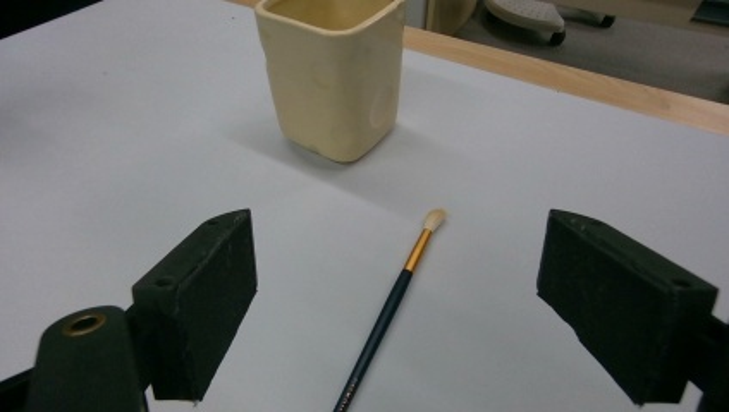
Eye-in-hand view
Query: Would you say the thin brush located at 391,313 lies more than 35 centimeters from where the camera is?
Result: no
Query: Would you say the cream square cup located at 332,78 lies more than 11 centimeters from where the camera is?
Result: yes
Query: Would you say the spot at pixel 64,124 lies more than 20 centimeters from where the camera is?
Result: yes
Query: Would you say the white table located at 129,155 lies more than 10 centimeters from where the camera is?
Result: yes
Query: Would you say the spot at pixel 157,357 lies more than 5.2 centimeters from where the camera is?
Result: yes
